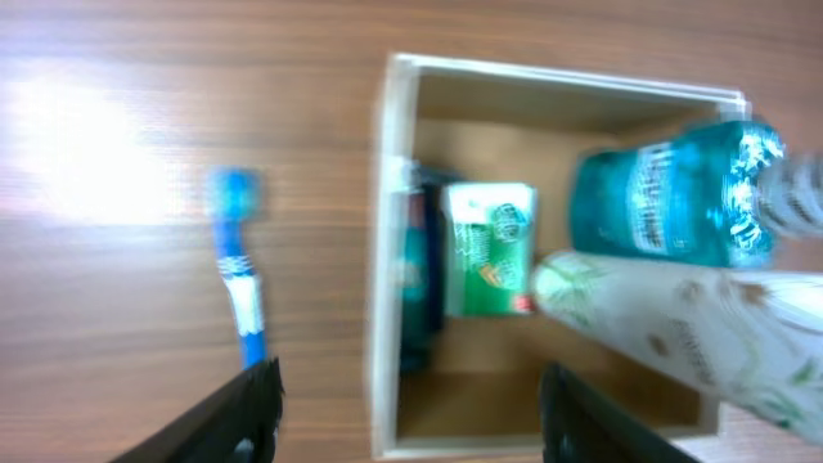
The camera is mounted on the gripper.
Between the bottle at pixel 692,199 and the green-and-white Dettol soap pack, which has the smaller pixel column number, counting from the image's left edge: the bottle at pixel 692,199 or the green-and-white Dettol soap pack? Answer: the green-and-white Dettol soap pack
If this photo were rotated 90 degrees counterclockwise, would the bottle at pixel 692,199 end up above or below the green-and-white Dettol soap pack? Answer: above
